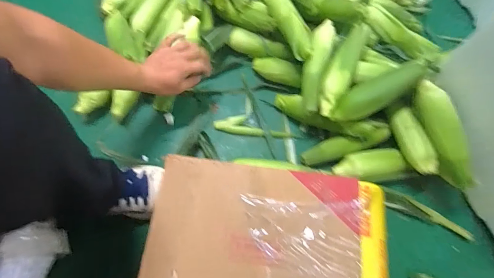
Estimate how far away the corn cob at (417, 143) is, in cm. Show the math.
Opposite edges: (393, 105), (431, 174)
Actual span ≈ 16.2 cm
Span in the image = √((431 - 393)² + (174 - 105)²) = 79 px
Focal length ≈ 270 px
Distance = focal length × actual span / span in the image = 270 × 16.2 / 79 = 55.4 cm
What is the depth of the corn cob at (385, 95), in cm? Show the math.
Opposite edges: (331, 116), (426, 68)
Actual span ≈ 21.3 cm
Span in the image = √((426 - 331)² + (116 - 68)²) = 106 px
Distance = focal length × actual span / span in the image = 270 × 21.3 / 106 = 54.3 cm
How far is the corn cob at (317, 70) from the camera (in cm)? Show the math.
Opposite edges: (328, 19), (305, 109)
Actual span ≈ 20.5 cm
Span in the image = √((328 - 305)² + (109 - 19)²) = 93 px
Distance = focal length × actual span / span in the image = 270 × 20.5 / 93 = 59.5 cm
